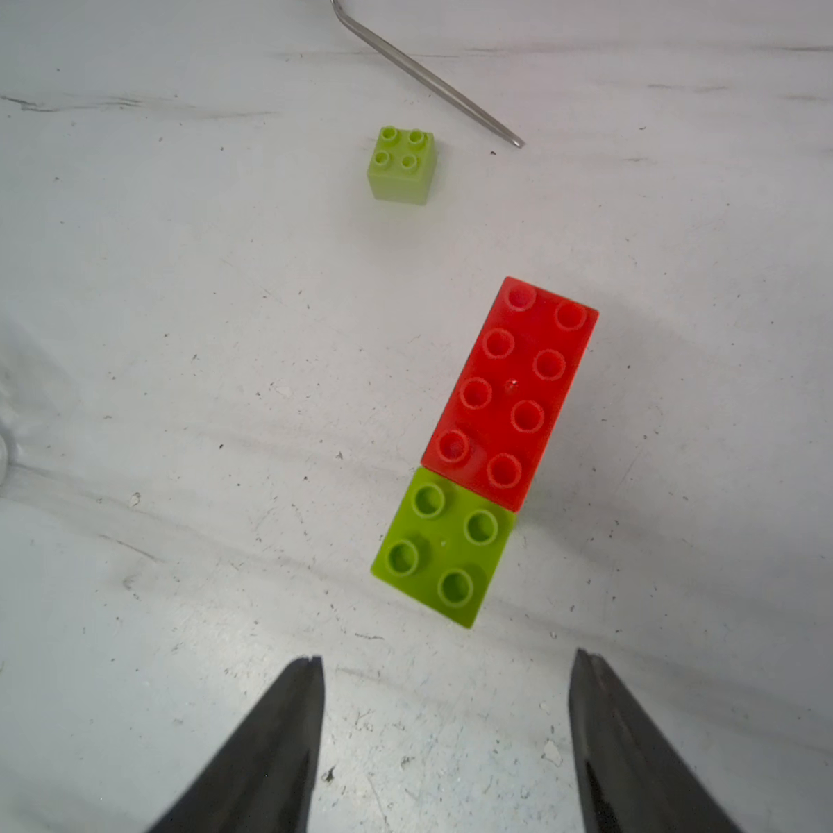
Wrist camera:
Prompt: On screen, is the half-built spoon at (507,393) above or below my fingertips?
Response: In the picture, the half-built spoon at (507,393) is above the fingertips.

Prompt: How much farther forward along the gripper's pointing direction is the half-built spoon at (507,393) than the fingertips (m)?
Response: 0.065 m from the fingertips.

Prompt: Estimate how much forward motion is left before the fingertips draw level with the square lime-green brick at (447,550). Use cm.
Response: 3.6 cm more.

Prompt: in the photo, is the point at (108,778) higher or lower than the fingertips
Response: In the photo, the point at (108,778) appears lower than the fingertips.

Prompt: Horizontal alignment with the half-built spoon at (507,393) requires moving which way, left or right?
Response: The half-built spoon at (507,393)? right.

